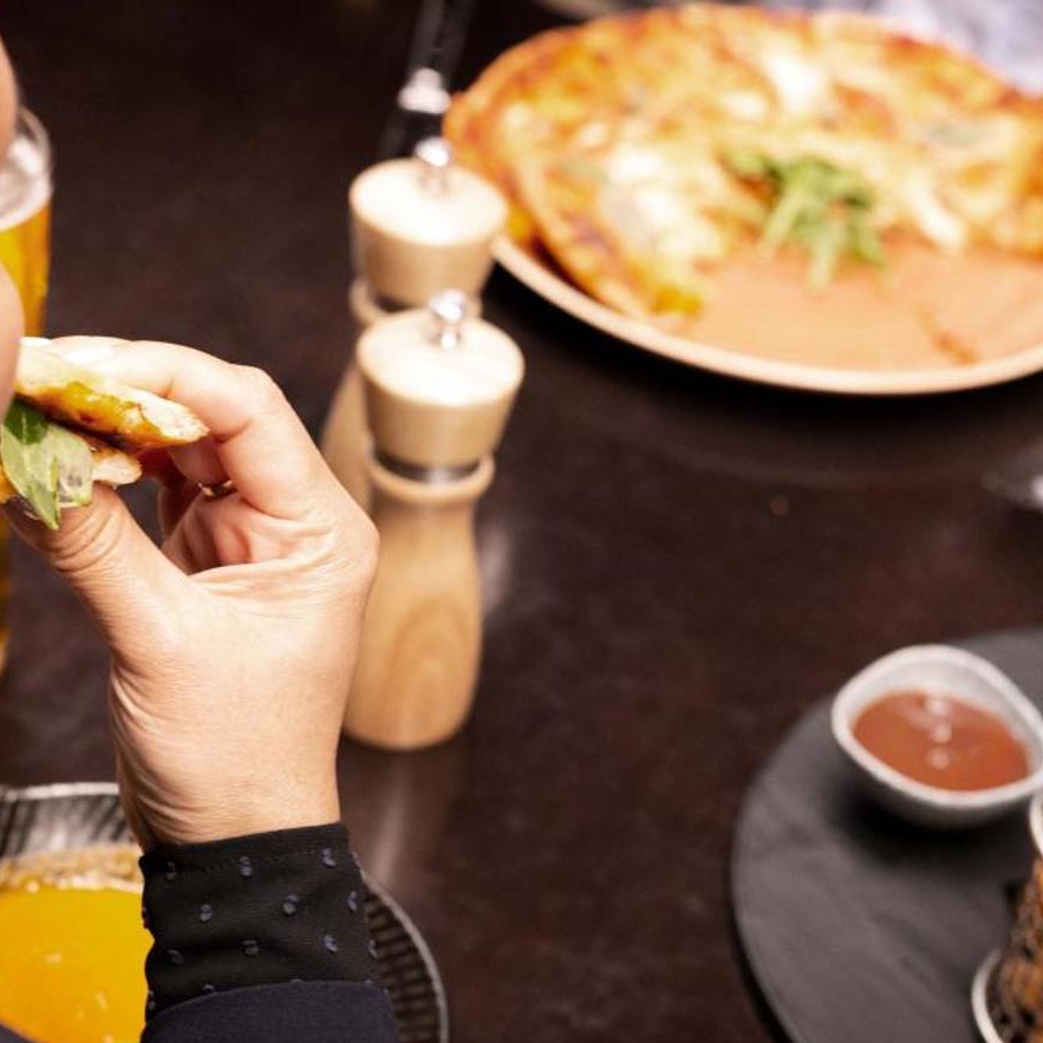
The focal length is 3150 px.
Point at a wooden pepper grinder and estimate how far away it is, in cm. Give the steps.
Pixel: (428, 514)
Edges: (409, 750), (447, 292)
Size in the image = sqrt((447 - 409)**2 + (750 - 292)**2) = 460 px
True size ~ 13.7 cm
Distance from the camera = focal length * true size / size in the image = 3150 * 13.7 / 460 = 93.8 cm
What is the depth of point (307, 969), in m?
0.755
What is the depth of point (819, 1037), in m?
0.898
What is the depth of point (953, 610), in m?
1.084
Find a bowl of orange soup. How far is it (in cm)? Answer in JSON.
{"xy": [59, 927], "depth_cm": 83.3}
